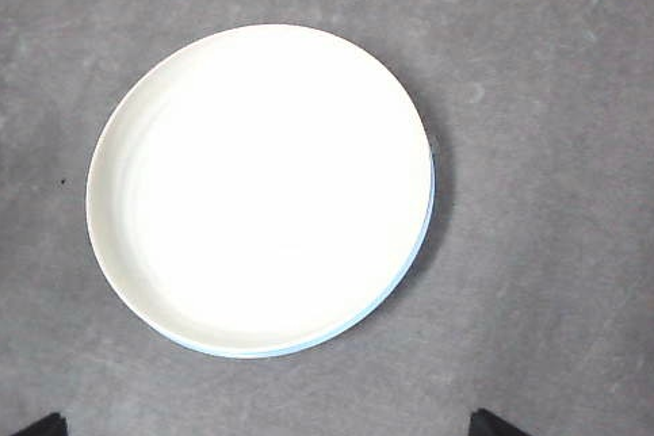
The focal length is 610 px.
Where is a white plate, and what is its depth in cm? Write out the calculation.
Location: (259, 186)
Endpoints: (92, 247), (427, 135)
Size in the image = √((427 − 92)² + (247 − 135)²) = 353 px
Actual size ≈ 20.9 cm
Distance = focal length × actual size / size in the image = 610 × 20.9 / 353 = 36.1 cm
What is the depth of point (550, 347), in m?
0.316
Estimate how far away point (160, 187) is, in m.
0.393
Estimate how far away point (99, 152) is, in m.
0.395
